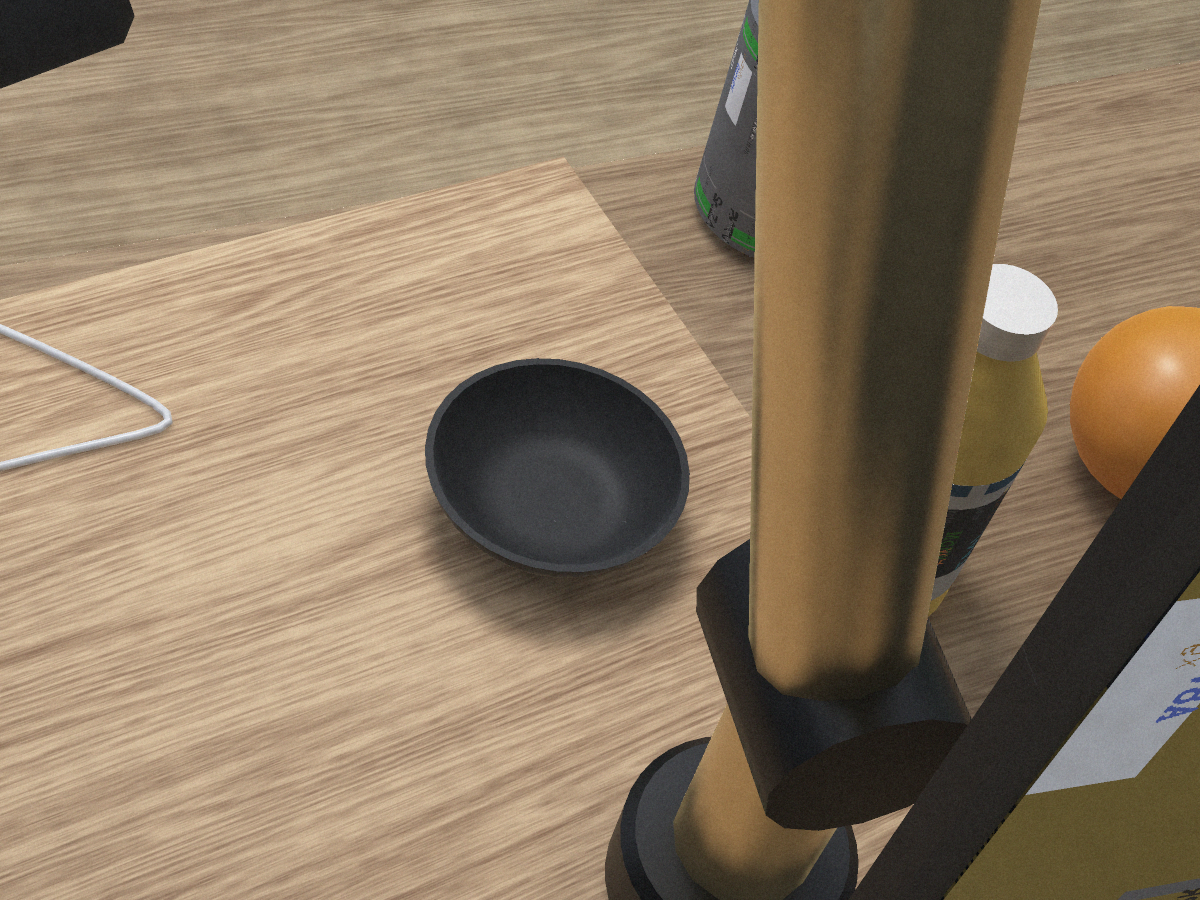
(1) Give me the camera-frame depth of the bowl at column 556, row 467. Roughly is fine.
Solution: Approximately 674mm
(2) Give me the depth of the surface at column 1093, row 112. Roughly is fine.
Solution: Approximately 873mm
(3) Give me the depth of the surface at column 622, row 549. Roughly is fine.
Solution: Approximately 647mm
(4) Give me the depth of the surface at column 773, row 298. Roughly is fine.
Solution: Approximately 333mm
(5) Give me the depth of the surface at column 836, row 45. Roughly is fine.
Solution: Approximately 270mm
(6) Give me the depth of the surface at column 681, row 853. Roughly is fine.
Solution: Approximately 547mm
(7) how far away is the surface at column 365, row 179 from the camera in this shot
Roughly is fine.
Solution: Approximately 1701mm
